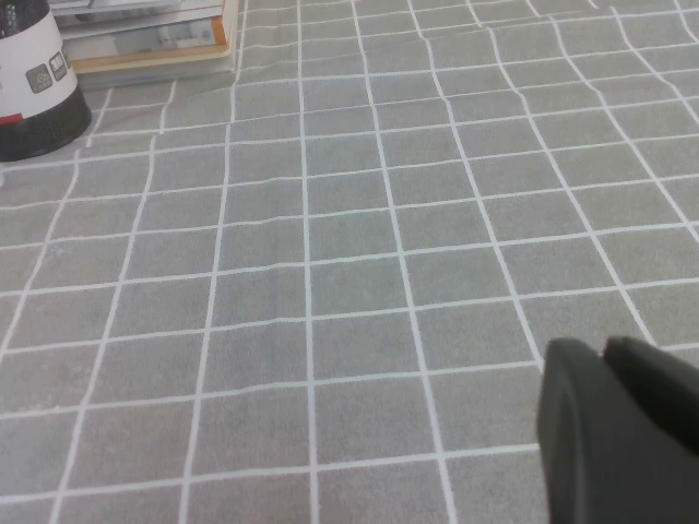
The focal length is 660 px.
How far into the scene is pixel 23,442, counting from the camera? Give it in centimeters. Answer: 26.9 centimeters
What is the depth separation between pixel 439,169 and pixel 572,47, the farther of the two? Give it in centimeters. Answer: 9.3 centimeters
Tell me the distance between the camera and pixel 150,111. Give it in centimeters. Answer: 46.0 centimeters
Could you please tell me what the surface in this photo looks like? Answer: It is a grey cloth-like surface with a grid of white lines.
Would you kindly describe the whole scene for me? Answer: A grey surface with a white grid pattern fills most of the view, and much of it is empty. At the upper left there is a container with a dark base and a pale label, next to what looks like a stack of books. A blurry dark shape, probably part of the gripper, shows at the lower right.
What's the camera depth reading for the point at 33,76? Give it in centimeters. Answer: 40.4 centimeters
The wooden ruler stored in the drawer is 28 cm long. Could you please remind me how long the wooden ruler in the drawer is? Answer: The wooden ruler in the drawer is 28 cm long.
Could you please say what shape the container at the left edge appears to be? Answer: Roughly cylindrical
